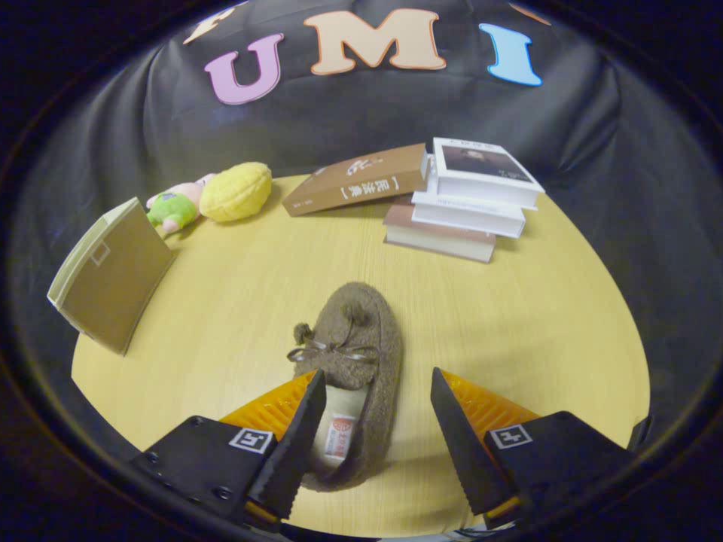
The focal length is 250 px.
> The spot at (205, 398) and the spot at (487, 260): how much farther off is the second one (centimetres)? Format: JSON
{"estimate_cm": 9.3}
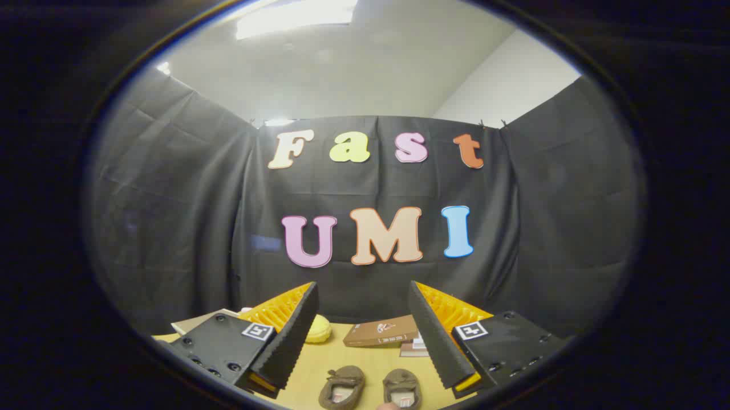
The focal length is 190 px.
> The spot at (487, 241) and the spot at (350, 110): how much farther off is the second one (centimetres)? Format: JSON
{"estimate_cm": 130.1}
